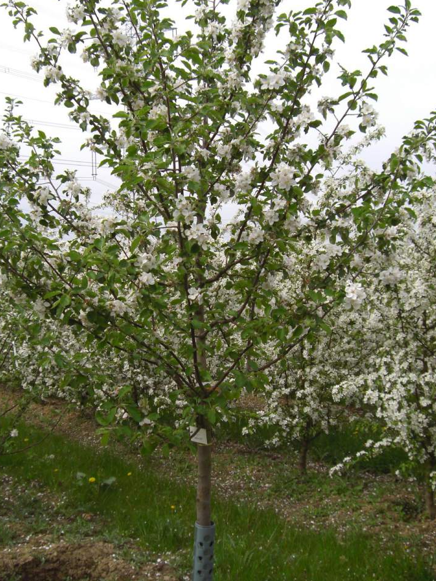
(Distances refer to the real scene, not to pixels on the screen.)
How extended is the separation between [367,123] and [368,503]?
14.7 ft

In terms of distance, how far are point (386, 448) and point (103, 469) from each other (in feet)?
11.7

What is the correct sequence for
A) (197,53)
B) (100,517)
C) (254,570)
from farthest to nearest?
(100,517) > (254,570) > (197,53)

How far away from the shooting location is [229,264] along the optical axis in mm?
2522

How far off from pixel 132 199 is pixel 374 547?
11.7 ft

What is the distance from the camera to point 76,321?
226cm

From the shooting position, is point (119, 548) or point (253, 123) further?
point (119, 548)

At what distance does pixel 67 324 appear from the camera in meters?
2.21

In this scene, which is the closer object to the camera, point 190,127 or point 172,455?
point 190,127

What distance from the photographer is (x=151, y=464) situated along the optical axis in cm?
636

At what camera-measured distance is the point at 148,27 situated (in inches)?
96.4

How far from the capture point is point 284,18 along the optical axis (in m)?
2.21

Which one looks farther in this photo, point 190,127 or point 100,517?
point 100,517

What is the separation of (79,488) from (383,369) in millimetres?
3276

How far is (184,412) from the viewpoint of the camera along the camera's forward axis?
2.13 metres

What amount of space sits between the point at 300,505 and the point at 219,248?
318 centimetres

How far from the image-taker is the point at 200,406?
224cm

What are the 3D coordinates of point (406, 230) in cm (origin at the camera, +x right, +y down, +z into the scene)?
(174, -56, 460)

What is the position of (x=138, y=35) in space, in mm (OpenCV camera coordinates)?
(-414, -1323, 2509)

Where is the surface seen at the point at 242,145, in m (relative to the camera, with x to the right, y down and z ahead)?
(0.11, -0.69, 2.32)

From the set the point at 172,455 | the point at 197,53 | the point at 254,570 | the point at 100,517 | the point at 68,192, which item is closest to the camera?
the point at 197,53

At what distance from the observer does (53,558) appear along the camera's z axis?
369cm

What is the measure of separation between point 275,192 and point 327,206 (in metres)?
0.46
